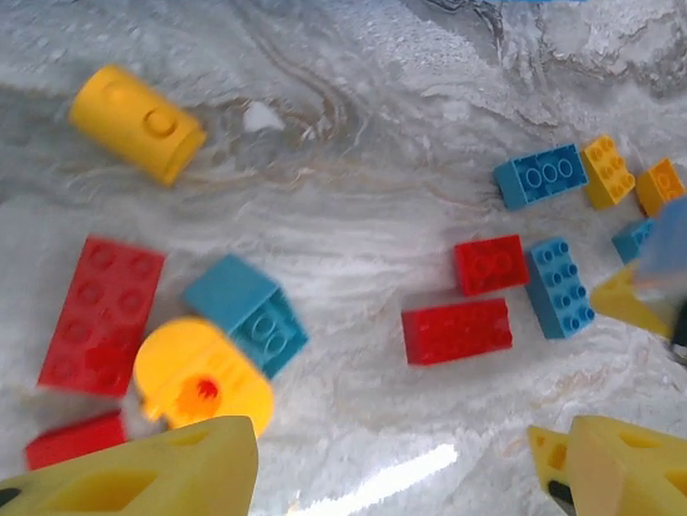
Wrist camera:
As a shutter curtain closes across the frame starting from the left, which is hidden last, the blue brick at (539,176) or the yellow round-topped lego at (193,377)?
the blue brick

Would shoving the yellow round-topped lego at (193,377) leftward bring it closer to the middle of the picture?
no

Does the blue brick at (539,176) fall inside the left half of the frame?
no

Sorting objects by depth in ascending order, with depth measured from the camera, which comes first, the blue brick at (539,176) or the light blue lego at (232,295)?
the light blue lego

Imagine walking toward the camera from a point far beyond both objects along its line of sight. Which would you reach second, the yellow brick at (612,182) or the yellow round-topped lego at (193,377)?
the yellow round-topped lego

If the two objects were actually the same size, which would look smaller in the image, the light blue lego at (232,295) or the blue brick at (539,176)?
the blue brick

